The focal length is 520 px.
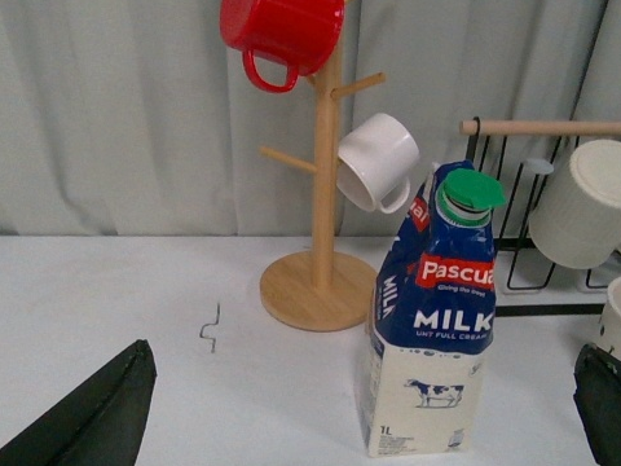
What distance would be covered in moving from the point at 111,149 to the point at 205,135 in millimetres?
99

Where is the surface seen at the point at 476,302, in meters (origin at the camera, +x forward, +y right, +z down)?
(0.292, 0.094, 0.039)

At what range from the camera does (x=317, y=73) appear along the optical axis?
0.417m

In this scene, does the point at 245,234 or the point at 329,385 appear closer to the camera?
the point at 329,385

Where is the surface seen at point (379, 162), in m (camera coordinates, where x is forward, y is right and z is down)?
(0.464, 0.062, -0.063)

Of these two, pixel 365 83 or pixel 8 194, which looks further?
pixel 8 194

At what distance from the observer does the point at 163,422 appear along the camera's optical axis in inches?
15.60

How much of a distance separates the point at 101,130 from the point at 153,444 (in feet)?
1.034

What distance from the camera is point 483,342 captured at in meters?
0.305

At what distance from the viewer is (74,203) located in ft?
1.956

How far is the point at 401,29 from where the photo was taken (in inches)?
18.80

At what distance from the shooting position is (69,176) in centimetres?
57.1

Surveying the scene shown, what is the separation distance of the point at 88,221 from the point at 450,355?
47.3 centimetres

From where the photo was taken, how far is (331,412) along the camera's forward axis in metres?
0.408

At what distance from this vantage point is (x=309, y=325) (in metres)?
0.480

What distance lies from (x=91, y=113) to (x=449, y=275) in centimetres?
39.8

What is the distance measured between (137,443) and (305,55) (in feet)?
1.105

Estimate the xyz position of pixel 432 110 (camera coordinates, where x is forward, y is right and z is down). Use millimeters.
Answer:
(530, 125, -125)

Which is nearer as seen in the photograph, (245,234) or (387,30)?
(387,30)

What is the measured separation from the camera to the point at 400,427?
354 millimetres

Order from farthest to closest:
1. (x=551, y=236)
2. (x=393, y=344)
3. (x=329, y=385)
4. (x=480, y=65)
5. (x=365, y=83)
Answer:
(x=480, y=65) → (x=551, y=236) → (x=329, y=385) → (x=365, y=83) → (x=393, y=344)

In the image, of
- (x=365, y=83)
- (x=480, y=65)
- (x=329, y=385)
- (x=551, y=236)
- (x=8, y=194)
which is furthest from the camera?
(x=8, y=194)

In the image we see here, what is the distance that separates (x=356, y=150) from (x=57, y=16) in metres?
0.302
